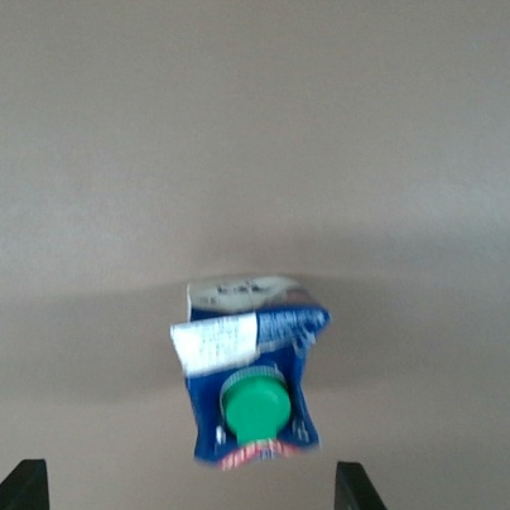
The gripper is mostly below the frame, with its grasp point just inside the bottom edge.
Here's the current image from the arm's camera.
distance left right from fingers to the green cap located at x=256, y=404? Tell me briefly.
About 0.024 metres to the right, I think.
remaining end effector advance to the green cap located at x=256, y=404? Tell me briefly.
About 0.037 metres, forward only.
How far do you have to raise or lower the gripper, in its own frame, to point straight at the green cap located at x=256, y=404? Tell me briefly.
Estimate: 0.020 metres up.
